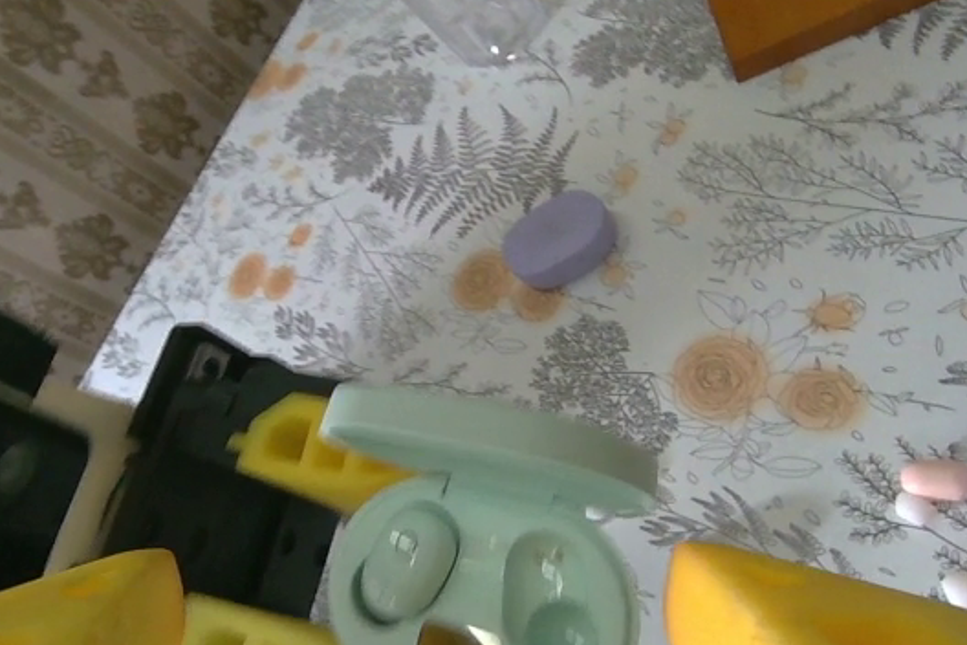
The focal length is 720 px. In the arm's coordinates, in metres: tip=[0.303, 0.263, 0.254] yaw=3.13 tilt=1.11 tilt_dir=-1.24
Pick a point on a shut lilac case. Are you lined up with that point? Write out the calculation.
Shut lilac case: at (561, 237)
Spot straight below the gripper: (568, 624)
Gap right in the picture: about -0.046 m
Gap up in the picture: about 0.208 m
Picture right, in the arm's axes = (cos(yaw), sin(yaw)) = (cos(3.13), sin(3.13)) = (-1.000, 0.012)
Picture up, in the arm's axes = (-sin(yaw), cos(yaw)) = (-0.012, -1.000)
Move = gap right * picture right + gap up * picture up = -0.046 * (-1.000, 0.012) + 0.208 * (-0.012, -1.000) = (0.044, -0.209) m
Target = tip + move = (0.303, 0.263) + (0.044, -0.209) = (0.347, 0.054) m
Distance to move = sqrt(0.044^2 + (-0.209)^2) = 0.214 m
Lined up (within 0.02 m)? 0.214 >= 0.02, so no
